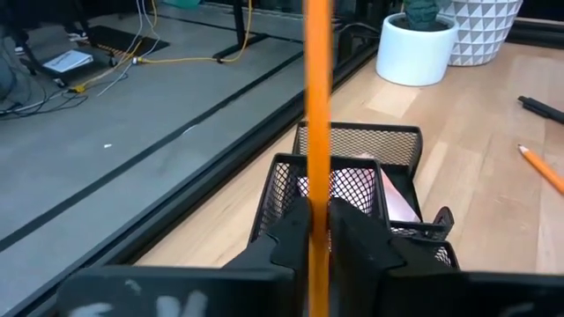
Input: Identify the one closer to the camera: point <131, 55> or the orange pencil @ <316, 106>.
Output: The orange pencil @ <316, 106>.
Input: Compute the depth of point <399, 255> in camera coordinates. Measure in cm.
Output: 6.2cm.
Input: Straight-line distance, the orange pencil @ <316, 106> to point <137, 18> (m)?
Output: 4.591m.
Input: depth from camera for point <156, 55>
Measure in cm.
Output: 286.6cm.
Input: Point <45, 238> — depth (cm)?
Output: 127.4cm.
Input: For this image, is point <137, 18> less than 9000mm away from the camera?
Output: Yes.
